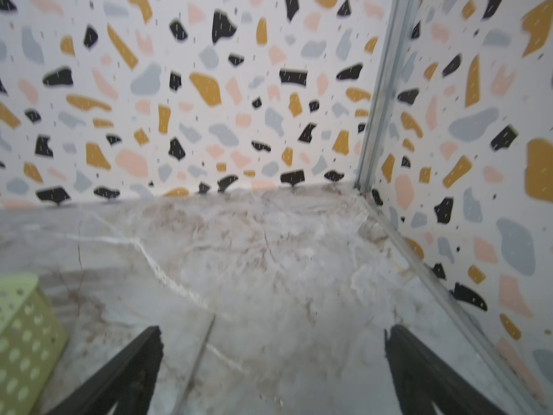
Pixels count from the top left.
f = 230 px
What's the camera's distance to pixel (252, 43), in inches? around 15.3 inches
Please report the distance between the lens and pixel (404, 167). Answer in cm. around 43.9 centimetres
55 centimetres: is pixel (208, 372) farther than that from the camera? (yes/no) no
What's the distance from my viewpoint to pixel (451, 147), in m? around 0.342 metres
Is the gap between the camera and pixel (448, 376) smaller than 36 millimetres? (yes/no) no
